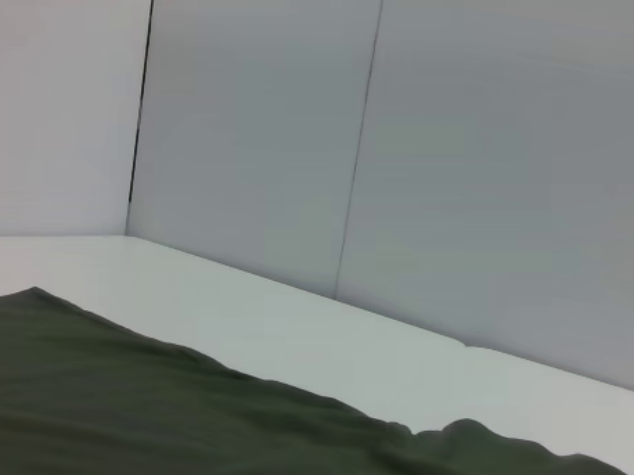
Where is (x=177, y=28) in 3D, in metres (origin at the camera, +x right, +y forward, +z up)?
(-0.198, 1.201, 0.297)

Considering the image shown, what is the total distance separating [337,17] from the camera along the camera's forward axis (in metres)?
1.049

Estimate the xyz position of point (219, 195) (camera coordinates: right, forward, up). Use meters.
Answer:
(-0.136, 1.170, 0.058)

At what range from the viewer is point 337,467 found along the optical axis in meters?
0.527

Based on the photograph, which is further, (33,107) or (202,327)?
(33,107)

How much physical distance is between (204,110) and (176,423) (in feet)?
2.264

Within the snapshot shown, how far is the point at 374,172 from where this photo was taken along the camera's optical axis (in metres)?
1.024

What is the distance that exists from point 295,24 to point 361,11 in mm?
99

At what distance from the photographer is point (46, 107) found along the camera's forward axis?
3.679 feet

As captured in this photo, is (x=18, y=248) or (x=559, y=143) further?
(x=18, y=248)

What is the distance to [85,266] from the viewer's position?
1.007 meters

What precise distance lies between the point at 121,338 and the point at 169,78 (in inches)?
22.99

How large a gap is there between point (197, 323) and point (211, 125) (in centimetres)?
42.0

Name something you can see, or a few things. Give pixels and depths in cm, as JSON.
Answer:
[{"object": "pale panelled wall", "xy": [465, 126], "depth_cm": 95.2}]

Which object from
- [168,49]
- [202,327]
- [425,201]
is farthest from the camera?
[168,49]

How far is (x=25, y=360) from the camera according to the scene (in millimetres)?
634

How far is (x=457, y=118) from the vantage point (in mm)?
957

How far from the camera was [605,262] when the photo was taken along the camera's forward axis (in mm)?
863
